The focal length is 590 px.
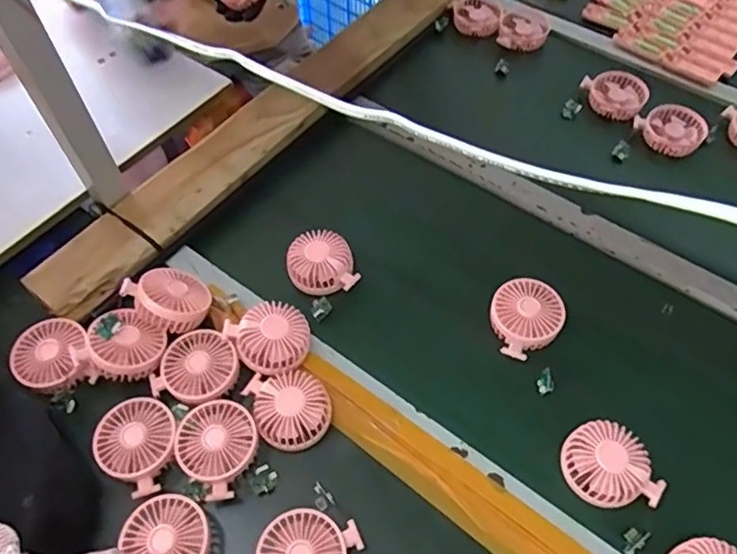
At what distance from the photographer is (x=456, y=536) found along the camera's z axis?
0.634 meters

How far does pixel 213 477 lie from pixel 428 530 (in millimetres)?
240

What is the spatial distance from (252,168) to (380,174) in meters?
0.234

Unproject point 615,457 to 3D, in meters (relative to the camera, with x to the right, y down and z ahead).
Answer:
(0.267, 0.196, 0.637)

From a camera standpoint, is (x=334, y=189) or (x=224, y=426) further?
(x=334, y=189)

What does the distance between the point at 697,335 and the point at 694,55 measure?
59.8 centimetres

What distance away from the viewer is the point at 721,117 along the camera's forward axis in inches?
38.93

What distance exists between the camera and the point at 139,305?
737mm

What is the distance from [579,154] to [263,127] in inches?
20.68

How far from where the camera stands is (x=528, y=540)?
0.626 meters

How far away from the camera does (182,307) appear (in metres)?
0.731

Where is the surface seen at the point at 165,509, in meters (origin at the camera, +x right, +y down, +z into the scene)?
(-0.214, 0.245, 0.621)

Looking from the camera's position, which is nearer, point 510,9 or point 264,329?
point 264,329

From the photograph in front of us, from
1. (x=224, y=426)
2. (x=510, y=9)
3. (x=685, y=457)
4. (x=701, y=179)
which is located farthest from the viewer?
(x=510, y=9)

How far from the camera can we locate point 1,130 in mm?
1024

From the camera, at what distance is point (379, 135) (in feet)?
3.233

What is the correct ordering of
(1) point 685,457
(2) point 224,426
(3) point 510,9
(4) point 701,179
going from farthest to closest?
(3) point 510,9, (4) point 701,179, (1) point 685,457, (2) point 224,426

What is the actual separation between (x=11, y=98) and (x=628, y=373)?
43.55 inches

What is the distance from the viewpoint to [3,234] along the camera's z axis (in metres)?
1.122

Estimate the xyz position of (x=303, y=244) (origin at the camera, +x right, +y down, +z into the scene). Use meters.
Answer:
(-0.090, -0.044, 0.815)

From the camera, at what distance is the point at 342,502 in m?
0.653

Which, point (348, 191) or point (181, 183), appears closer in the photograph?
point (181, 183)

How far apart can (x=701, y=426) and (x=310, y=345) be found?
533 millimetres
